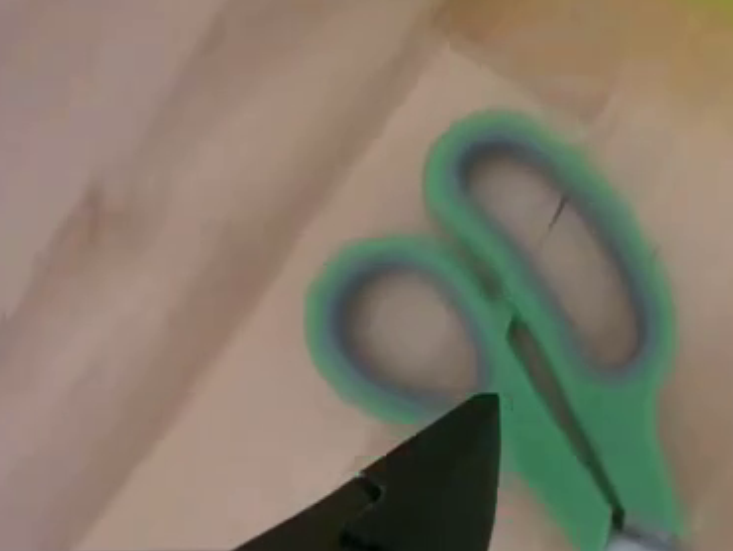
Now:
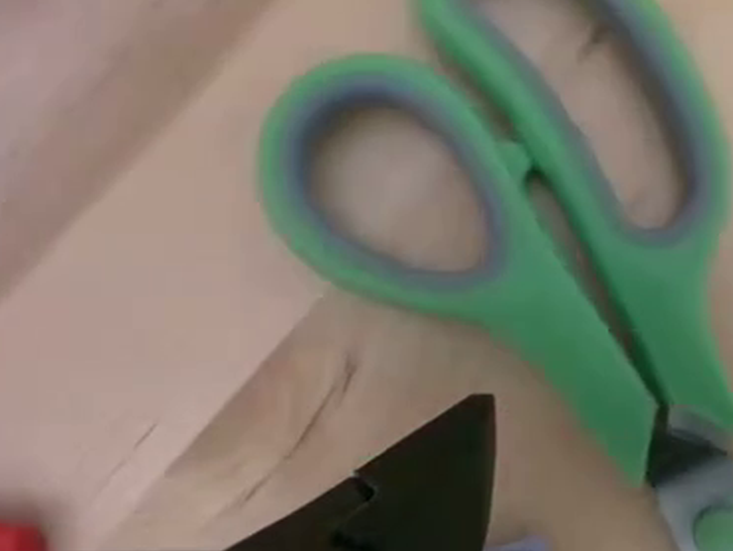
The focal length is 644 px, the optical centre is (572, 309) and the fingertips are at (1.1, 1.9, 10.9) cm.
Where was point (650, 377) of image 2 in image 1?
[609, 491]
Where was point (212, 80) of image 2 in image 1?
[273, 278]
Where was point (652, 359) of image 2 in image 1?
[610, 478]
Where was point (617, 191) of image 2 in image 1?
[583, 335]
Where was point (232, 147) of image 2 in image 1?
[290, 326]
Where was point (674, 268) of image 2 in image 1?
[632, 399]
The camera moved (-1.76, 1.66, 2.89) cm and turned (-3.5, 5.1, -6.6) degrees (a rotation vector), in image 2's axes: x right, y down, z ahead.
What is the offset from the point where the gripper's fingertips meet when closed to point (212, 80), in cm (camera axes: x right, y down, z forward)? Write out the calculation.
In image 1: (273, 278)
Lens distortion: small
With the camera's turn undone = (273, 278) rotated by (3.5, -5.1, 6.6) degrees = (206, 197)
Disparity in y = 197 - 80 = 117 px
Pixels from centre = 197 - 309 = -112 px
Depth = (focal length * move down - pixels from centre * move ahead) / disparity = (644 * 1.66 - (-112) * 2.89) / 117 = (1069.04 - (-323.68)) / 117 = 1392.72 / 117 = 11.9 cm
Right of the camera = (x - centre x) * depth / focal length = (212 - 572) * 11.9 / 644 = -6.7 cm
Down from the camera = (y - centre y) * depth / focal length = (80 - 309) * 11.9 / 644 = -4.2 cm
Offset = (right, down, depth) - fingertips = (-6.7, -4.2, 11.9) - (1.1, 1.9, 10.9) = (-7.8, -6.1, 1.0) cm
Would closing now pinch that exact spot? no
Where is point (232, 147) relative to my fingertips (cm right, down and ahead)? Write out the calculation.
In image 1: (290, 326)
Lens distortion: small
With the camera's turn undone = (290, 326) rotated by (3.5, -5.1, 6.6) degrees = (220, 249)
Disparity in y = 249 - 147 = 102 px
Pixels from centre = 249 - 309 = -60 px
Depth = (focal length * move down - pixels from centre * move ahead) / disparity = (644 * 1.66 - (-60) * 2.89) / 102 = (1069.04 - (-173.4)) / 102 = 1242.44 / 102 = 12.2 cm
Right of the camera = (x - centre x) * depth / focal length = (232 - 572) * 12.2 / 644 = -6.4 cm
Down from the camera = (y - centre y) * depth / focal length = (147 - 309) * 12.2 / 644 = -3.1 cm
Offset = (right, down, depth) - fingertips = (-6.4, -3.1, 12.2) - (1.1, 1.9, 10.9) = (-7.5, -5.0, 1.3) cm
Would closing now pinch that exact spot? no
